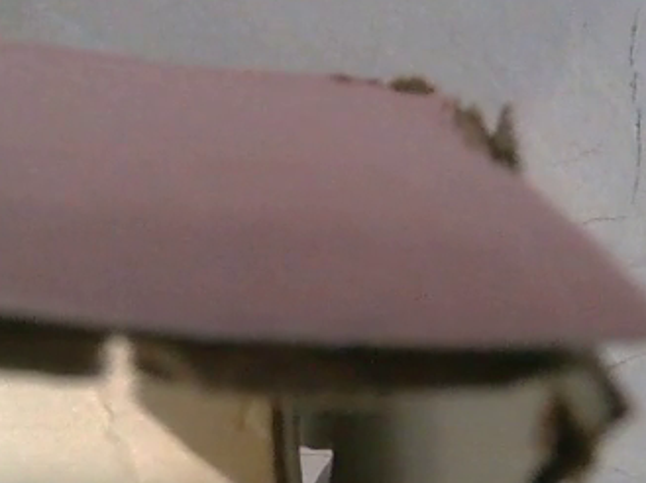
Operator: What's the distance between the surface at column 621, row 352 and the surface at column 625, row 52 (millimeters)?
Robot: 74 mm
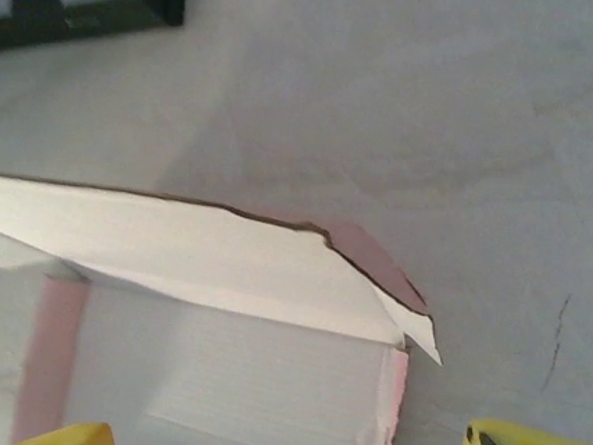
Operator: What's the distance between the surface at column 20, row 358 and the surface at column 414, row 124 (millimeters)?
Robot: 277 mm
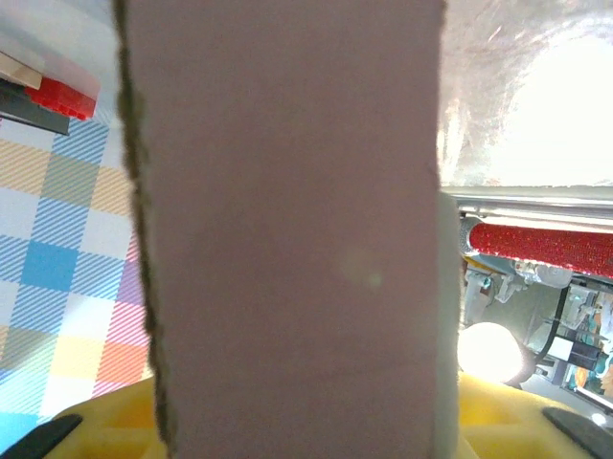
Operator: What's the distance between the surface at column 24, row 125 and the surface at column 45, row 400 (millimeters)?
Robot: 544 mm
